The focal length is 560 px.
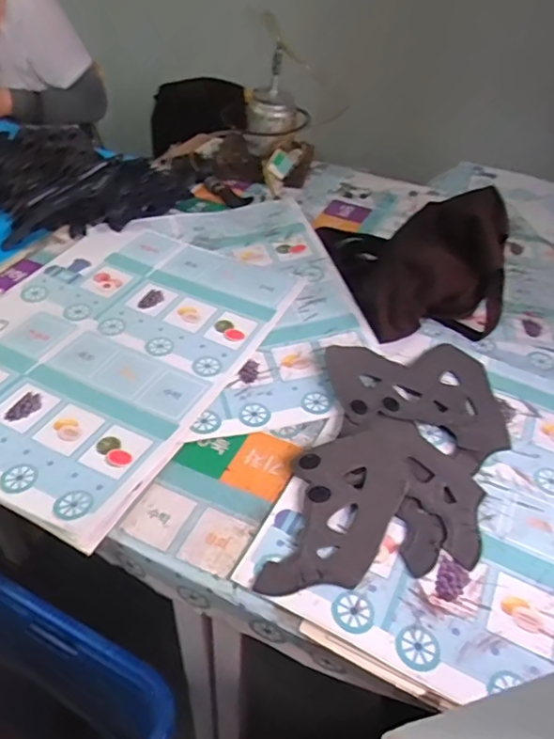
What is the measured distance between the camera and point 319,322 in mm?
808

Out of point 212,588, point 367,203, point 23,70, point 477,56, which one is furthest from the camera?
point 23,70

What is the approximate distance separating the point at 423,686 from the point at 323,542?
0.506ft

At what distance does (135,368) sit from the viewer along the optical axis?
73.9 cm

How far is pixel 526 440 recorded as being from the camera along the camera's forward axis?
0.684 meters

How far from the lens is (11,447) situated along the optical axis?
0.642 meters

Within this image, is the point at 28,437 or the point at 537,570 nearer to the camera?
the point at 537,570

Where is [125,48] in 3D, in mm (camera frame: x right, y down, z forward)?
(-405, -855, 1498)

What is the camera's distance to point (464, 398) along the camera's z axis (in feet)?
2.332

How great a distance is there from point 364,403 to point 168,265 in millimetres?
409

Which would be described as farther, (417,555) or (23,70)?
(23,70)

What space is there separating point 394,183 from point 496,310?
0.368m

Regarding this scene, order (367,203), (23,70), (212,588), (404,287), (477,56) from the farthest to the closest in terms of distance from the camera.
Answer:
(23,70) > (367,203) > (404,287) > (477,56) > (212,588)

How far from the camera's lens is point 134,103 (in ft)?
5.442

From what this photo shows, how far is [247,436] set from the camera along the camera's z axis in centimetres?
67.9

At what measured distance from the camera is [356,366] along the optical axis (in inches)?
29.20

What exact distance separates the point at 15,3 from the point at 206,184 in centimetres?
60.5

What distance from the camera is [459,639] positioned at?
51.7 centimetres

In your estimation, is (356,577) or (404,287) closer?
(356,577)

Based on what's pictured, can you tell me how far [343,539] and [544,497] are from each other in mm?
240

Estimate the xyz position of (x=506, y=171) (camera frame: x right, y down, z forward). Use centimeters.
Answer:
(42.3, -36.5, 103.5)

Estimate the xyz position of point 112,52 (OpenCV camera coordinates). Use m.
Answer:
(-0.452, -0.869, 1.540)

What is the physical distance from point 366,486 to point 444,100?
588 mm
